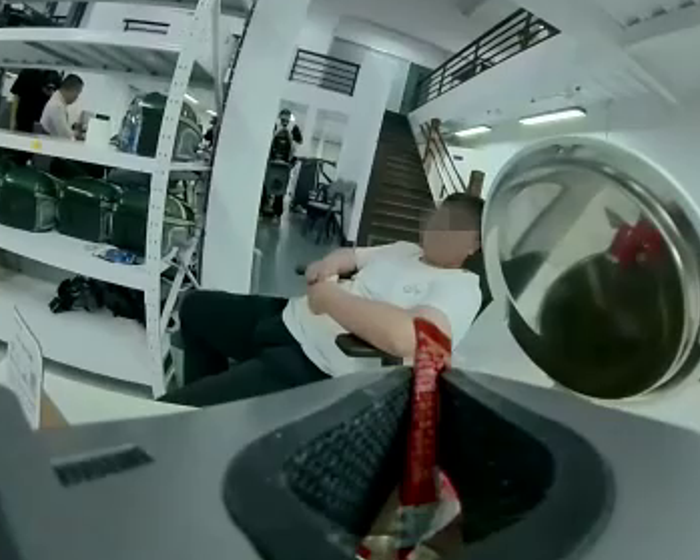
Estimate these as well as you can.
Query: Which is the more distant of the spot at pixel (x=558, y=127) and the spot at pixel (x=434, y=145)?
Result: the spot at pixel (x=434, y=145)
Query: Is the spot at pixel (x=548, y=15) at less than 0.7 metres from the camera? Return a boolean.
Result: false
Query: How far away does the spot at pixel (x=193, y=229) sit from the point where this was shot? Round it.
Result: roughly 1.4 metres
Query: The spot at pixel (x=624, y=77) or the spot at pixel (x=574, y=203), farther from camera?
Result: the spot at pixel (x=624, y=77)
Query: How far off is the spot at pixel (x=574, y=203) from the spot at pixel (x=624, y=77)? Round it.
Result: roughly 3.8 metres
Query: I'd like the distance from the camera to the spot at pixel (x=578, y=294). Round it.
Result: roughly 0.1 metres
